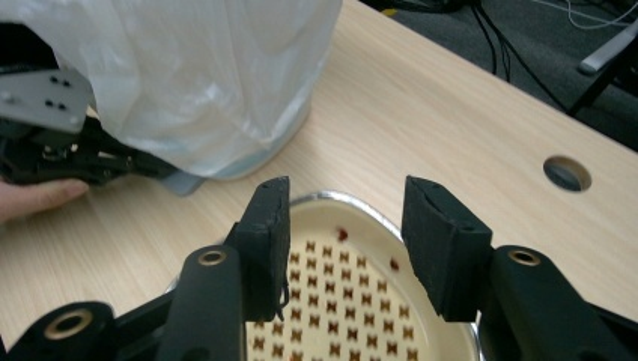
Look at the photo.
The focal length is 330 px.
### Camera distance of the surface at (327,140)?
Roughly 39 cm.

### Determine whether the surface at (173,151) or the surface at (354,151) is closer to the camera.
The surface at (173,151).

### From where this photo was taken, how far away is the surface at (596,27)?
Roughly 155 cm.

